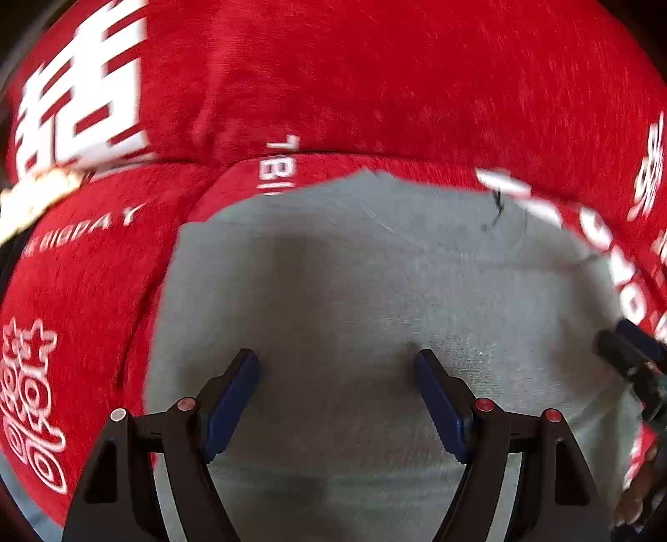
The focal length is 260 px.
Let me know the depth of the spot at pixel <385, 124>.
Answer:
20.8 centimeters
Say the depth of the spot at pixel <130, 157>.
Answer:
23.2 centimeters
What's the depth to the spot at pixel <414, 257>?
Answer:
17.5 centimeters
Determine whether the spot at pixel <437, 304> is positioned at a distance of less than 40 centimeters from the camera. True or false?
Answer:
True
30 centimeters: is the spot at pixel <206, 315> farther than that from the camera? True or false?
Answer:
False
